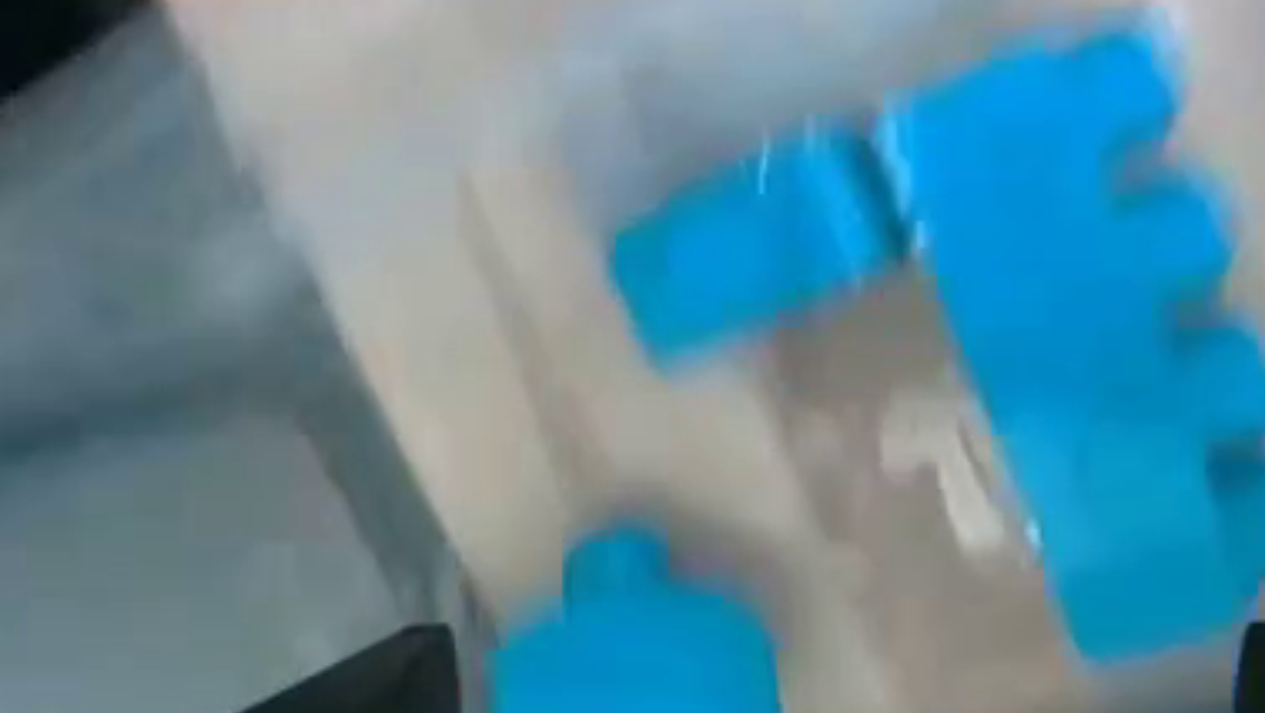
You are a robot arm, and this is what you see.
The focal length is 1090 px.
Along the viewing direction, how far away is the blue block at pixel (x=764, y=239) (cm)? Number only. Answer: 22
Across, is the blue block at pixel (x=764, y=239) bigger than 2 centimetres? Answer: yes
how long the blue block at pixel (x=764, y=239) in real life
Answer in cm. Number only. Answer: 6
